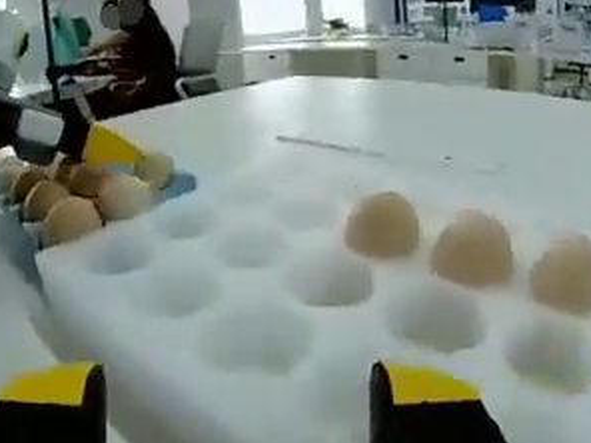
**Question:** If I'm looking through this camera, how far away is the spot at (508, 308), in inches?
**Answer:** 7

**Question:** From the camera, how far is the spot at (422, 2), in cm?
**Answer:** 550

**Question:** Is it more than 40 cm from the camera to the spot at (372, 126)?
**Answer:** Yes

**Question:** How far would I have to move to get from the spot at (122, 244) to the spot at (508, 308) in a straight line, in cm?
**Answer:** 21

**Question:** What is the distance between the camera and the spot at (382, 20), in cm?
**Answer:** 575

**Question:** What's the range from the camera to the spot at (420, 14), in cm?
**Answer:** 557

